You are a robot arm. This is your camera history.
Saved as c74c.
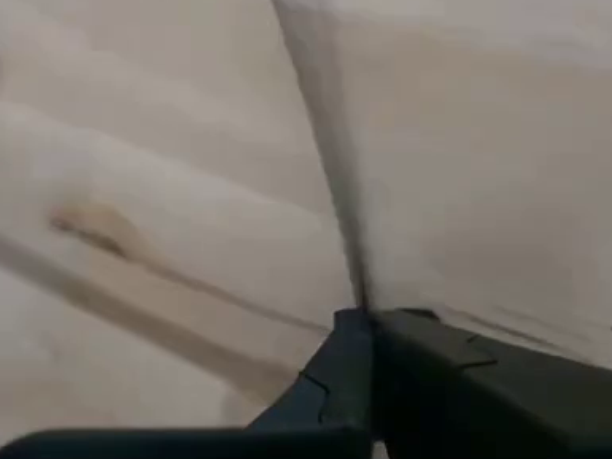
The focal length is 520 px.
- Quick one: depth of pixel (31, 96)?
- 5.8 in
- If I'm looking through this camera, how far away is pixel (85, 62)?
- 5.6 in
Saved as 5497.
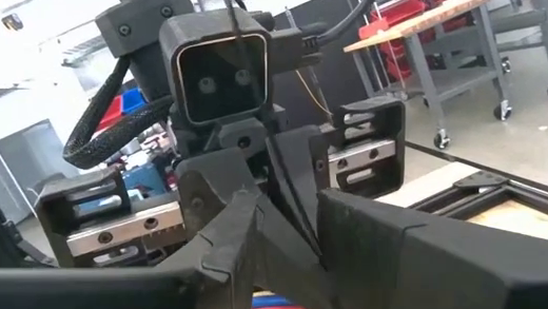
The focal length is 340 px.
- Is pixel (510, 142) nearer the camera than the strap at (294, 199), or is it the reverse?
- the strap at (294, 199)
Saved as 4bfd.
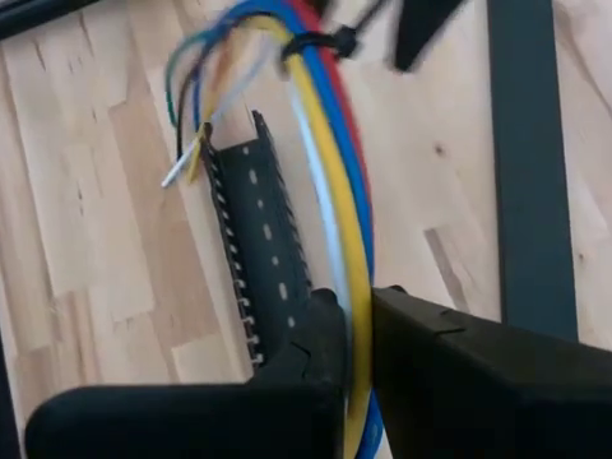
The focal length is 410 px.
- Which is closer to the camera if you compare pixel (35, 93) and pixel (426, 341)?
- pixel (426, 341)
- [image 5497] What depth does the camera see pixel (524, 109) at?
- 117.8 in
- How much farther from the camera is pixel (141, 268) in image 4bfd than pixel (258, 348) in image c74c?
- 9.1 in
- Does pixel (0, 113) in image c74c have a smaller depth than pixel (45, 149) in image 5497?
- yes
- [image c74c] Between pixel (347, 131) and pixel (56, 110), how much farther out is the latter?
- 1.2 in
